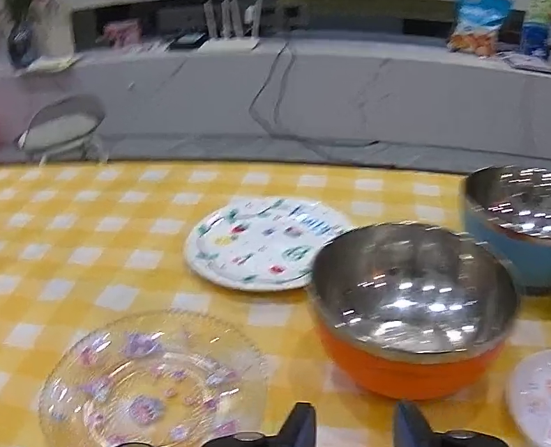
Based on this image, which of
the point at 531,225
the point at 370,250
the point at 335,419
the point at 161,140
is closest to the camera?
the point at 335,419

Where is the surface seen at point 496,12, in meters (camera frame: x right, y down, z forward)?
(0.731, -0.759, 1.588)

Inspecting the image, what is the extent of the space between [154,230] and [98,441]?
0.786ft

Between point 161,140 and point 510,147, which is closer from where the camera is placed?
point 510,147

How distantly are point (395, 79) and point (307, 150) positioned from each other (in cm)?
36.0

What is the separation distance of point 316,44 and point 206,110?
42.8cm

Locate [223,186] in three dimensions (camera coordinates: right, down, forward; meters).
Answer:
(-0.056, -0.040, 0.558)

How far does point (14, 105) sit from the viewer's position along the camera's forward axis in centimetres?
184.5

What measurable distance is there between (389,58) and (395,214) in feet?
3.977

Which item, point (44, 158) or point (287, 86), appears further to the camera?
point (287, 86)

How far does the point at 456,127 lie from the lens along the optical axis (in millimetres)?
1621

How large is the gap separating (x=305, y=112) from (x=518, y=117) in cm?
70.3

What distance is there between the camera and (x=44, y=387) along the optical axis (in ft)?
1.039

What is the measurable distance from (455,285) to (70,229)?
37.1 cm

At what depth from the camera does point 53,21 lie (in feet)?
6.083

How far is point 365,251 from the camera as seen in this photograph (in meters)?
0.331

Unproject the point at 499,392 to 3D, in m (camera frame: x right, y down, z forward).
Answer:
(0.140, 0.105, 0.294)

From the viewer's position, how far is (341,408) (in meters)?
0.293

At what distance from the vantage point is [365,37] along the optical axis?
1.763 meters

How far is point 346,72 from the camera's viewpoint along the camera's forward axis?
160.7 cm

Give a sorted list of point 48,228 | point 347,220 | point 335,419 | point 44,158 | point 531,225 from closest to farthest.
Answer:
1. point 335,419
2. point 531,225
3. point 347,220
4. point 48,228
5. point 44,158

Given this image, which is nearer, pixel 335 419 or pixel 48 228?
pixel 335 419

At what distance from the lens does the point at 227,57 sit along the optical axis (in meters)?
1.647
